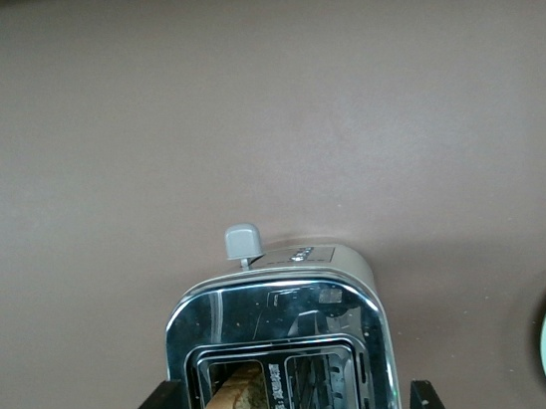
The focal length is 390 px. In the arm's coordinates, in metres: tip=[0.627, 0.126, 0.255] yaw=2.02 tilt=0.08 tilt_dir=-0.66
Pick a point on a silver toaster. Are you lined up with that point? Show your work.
Silver toaster: pixel (297, 310)
Spot straight below the gripper: (315, 326)
Offset right in the picture: about -0.010 m
Offset up in the picture: about 0.011 m
Picture right, in the arm's axes = (cos(yaw), sin(yaw)) = (cos(2.02), sin(2.02)) = (-0.434, 0.901)
Picture up, in the arm's axes = (-sin(yaw), cos(yaw)) = (-0.901, -0.434)
Move = offset right * picture right + offset up * picture up = -0.010 * (-0.434, 0.901) + 0.011 * (-0.901, -0.434) = (-0.006, -0.014) m
New position = tip + move = (0.627, 0.126) + (-0.006, -0.014) = (0.621, 0.112) m
Distance to move = sqrt((-0.006)^2 + (-0.014)^2) = 0.015 m
Lined up (within 0.02 m)? 0.015 < 0.02, so yes
